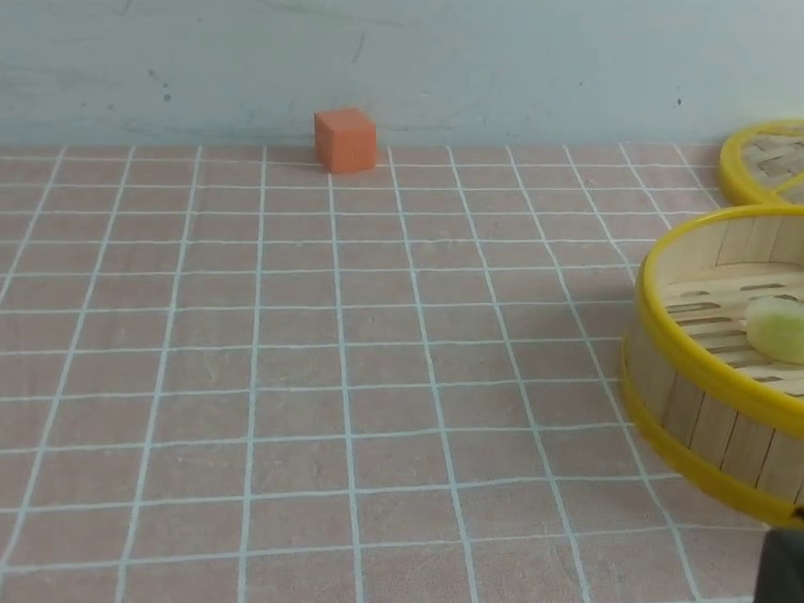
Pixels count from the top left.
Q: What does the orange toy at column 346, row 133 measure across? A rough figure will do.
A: 4 centimetres
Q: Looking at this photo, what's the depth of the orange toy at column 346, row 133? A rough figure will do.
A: 68 centimetres
